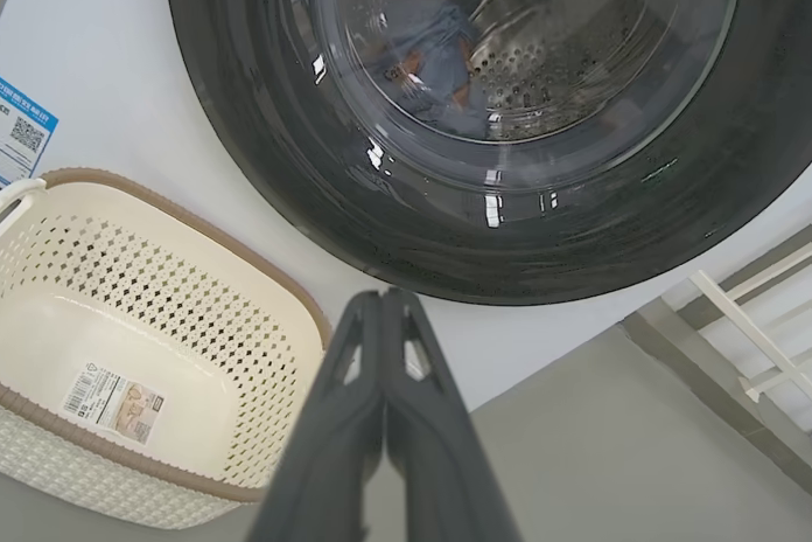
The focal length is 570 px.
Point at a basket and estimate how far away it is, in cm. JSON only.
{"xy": [127, 336], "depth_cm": 53.9}
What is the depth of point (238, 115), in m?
0.415
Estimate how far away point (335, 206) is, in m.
0.446
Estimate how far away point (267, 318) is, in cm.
54.9
